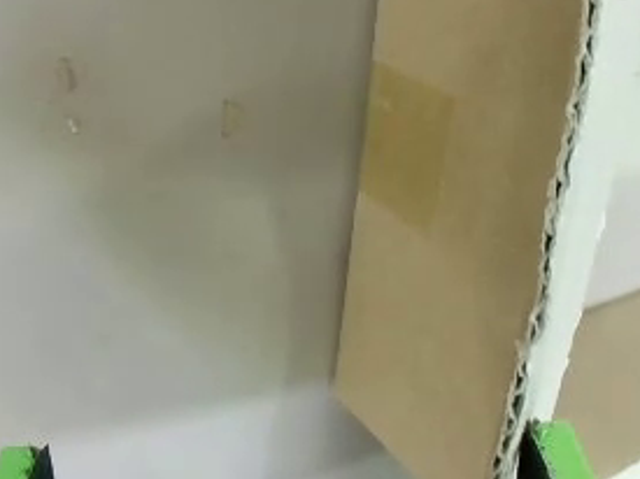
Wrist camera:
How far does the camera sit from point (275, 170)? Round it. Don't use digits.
Twenty-eight centimetres
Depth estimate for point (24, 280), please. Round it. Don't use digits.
Twenty-five centimetres
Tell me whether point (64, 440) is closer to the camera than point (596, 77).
No
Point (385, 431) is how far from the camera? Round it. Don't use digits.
Thirty-one centimetres
